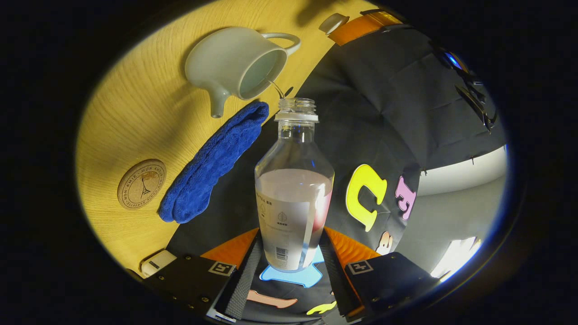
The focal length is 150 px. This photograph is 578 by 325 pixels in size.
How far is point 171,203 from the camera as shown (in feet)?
0.650

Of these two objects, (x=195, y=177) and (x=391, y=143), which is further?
(x=391, y=143)

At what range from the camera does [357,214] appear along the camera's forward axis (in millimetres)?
656

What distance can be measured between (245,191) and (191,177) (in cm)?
26.9

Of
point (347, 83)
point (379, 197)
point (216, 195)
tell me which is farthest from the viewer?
point (379, 197)

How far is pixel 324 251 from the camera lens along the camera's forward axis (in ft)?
0.330

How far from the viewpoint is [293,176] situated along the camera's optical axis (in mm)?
82

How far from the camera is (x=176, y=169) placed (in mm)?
204

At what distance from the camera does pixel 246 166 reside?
0.525 meters

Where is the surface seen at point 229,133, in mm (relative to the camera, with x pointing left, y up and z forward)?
(130, 79, 283)

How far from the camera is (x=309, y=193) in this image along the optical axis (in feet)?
0.262

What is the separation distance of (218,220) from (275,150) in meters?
0.475

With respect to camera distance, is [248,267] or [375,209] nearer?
[248,267]

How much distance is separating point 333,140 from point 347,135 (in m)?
0.072

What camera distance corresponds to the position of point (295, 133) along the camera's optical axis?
0.294 feet

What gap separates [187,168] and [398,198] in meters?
1.072

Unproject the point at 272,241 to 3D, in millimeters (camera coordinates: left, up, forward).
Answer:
(13, -65, 96)

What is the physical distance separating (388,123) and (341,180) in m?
0.425

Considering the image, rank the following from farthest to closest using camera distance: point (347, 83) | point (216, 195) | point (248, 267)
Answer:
point (347, 83), point (216, 195), point (248, 267)

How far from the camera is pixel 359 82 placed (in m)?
0.507

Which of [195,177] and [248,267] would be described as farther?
[195,177]

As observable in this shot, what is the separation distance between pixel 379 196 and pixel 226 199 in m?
0.781

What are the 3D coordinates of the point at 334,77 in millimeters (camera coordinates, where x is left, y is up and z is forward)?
(-201, 454, 514)
